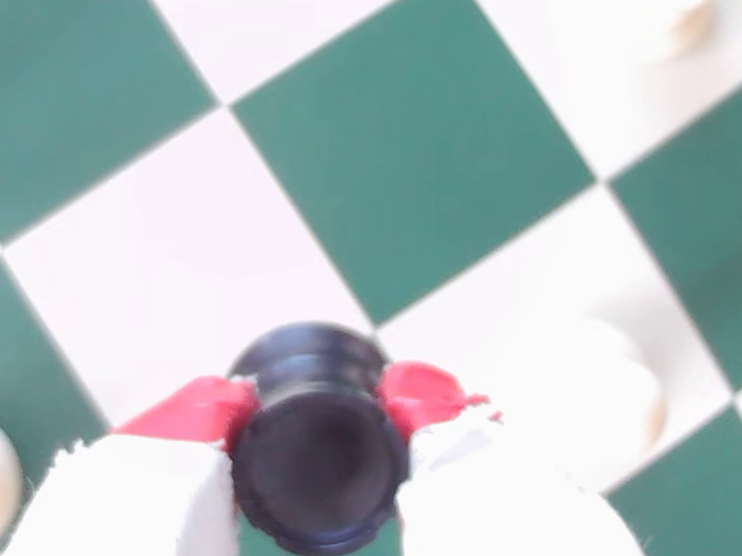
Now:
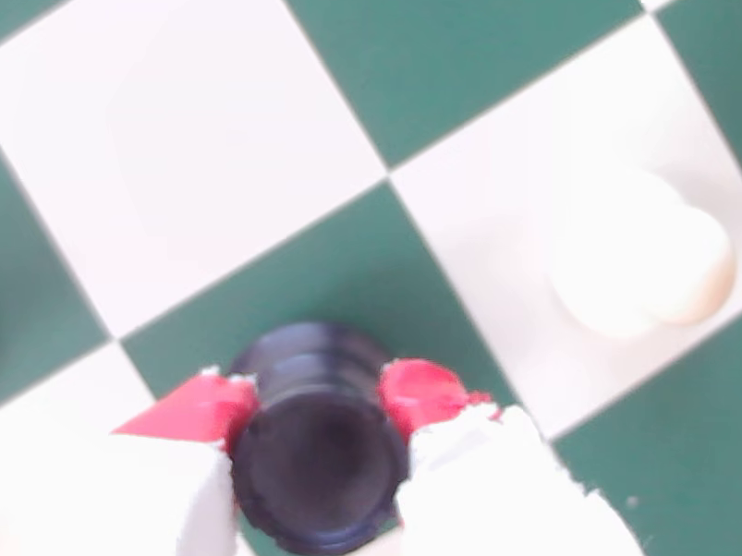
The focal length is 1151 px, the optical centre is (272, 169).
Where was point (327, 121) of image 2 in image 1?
[320, 290]
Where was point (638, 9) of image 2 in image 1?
[592, 180]
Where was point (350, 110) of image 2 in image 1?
[340, 280]
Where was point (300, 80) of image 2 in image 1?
[296, 256]
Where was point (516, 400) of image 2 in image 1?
hidden
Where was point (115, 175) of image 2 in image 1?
[140, 339]
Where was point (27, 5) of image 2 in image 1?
[57, 191]
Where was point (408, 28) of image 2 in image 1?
[389, 207]
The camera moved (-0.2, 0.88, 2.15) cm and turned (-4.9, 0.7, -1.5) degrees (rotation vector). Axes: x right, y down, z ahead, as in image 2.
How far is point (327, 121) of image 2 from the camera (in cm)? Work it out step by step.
Match in image 1: (320, 290)
Lens distortion: small
With the camera's turn undone = (320, 290) rotated by (4.9, -0.7, 1.5) degrees = (304, 192)
Shift in y = 192 - 121 = 71 px
Pixels from centre = 192 - 169 = 23 px
Depth = (focal length × move down - pixels from centre × move ahead) / shift = (1151 × 0.88 - 23 × 2.15) / 71 = (1012.88 - 49.45) / 71 = 963.43 / 71 = 13.6 cm
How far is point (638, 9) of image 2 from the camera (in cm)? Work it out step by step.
Match in image 1: (592, 180)
Lens distortion: too large to triangulate
Estimated depth ≈ 12.9 cm
